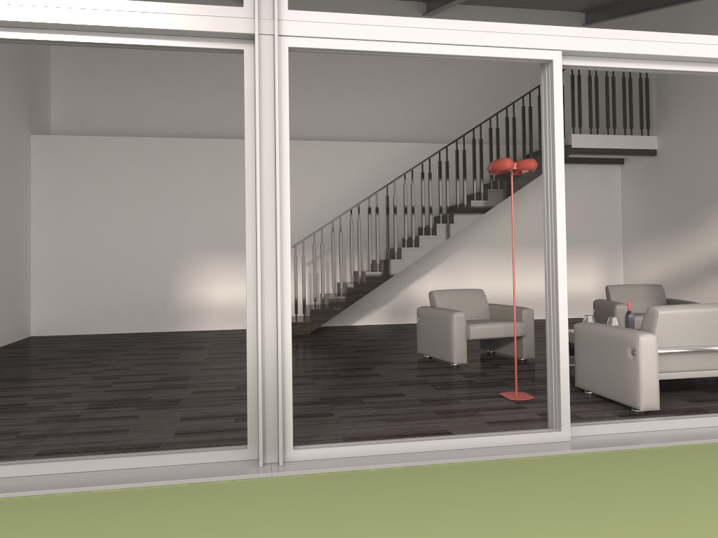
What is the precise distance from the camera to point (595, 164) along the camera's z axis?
10.9 metres

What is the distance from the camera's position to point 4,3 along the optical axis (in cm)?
298

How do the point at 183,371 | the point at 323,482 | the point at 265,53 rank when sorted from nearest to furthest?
the point at 323,482 < the point at 265,53 < the point at 183,371

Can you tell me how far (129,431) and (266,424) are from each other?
3.99ft

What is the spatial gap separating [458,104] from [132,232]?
6208 mm

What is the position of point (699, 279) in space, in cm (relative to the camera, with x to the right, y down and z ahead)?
(502, 51, 916)

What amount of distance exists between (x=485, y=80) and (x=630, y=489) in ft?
32.5

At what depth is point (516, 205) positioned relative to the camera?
10.7 meters

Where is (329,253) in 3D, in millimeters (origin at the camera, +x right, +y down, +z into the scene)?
(-470, 145, 10043)

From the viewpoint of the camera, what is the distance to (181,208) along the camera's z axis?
964cm

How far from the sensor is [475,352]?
694cm

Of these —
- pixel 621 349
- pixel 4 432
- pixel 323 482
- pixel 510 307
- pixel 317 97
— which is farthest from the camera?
pixel 317 97

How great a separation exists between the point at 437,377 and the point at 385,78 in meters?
7.21

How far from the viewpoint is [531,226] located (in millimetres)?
10698

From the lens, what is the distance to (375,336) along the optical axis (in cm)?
855

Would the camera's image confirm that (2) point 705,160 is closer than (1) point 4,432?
No

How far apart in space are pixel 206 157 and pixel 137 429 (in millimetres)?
6405

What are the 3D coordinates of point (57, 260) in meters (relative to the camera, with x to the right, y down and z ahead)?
(-4.51, 0.23, 9.29)

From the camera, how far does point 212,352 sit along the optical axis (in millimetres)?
7296

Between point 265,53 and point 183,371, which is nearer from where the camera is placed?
point 265,53

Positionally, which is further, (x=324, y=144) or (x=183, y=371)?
(x=324, y=144)

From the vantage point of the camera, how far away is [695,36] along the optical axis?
12.1 ft

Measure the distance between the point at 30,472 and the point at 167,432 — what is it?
92 centimetres
